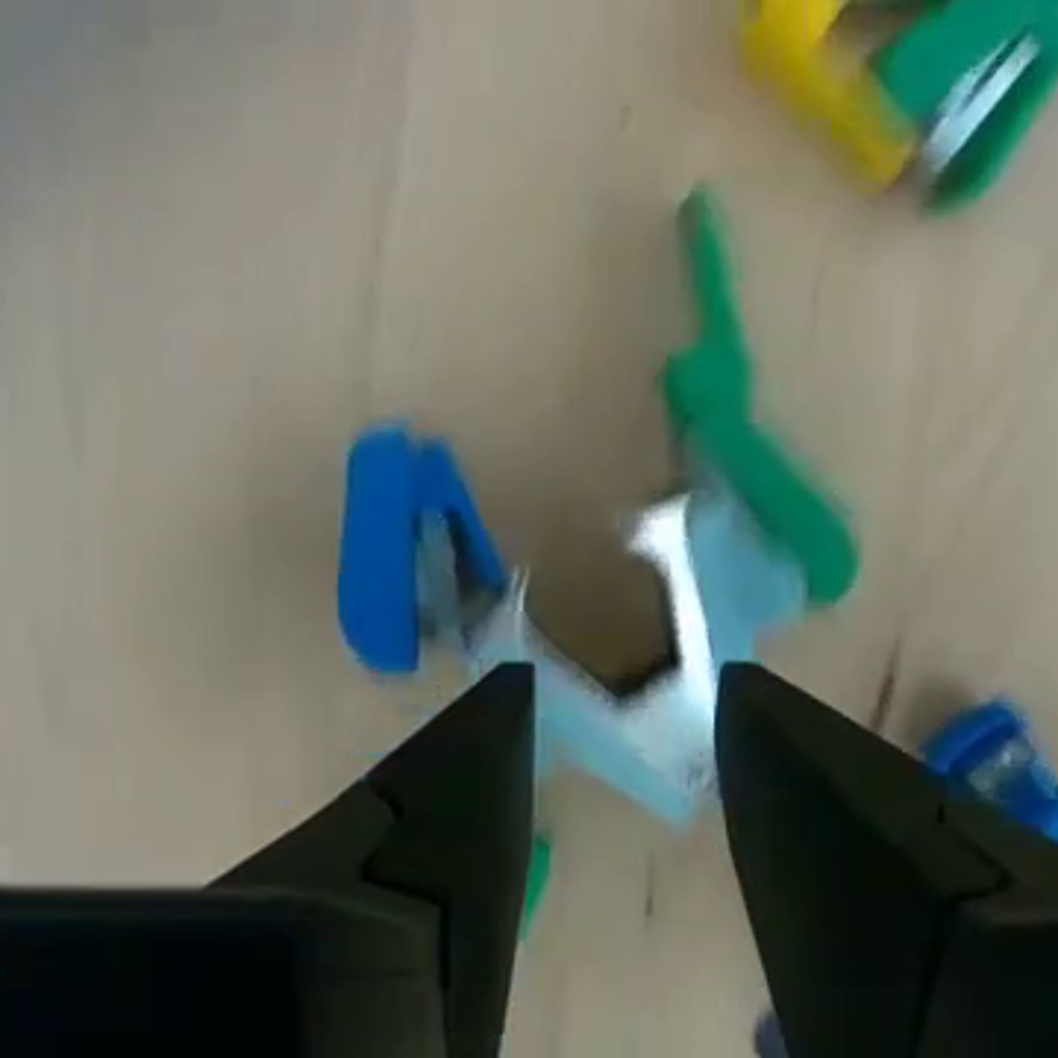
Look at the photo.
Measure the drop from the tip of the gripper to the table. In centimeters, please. 5.1 cm
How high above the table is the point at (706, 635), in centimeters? 1.8 cm
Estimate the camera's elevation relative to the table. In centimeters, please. 15.6 cm
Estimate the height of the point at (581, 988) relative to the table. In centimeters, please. 0.0 cm
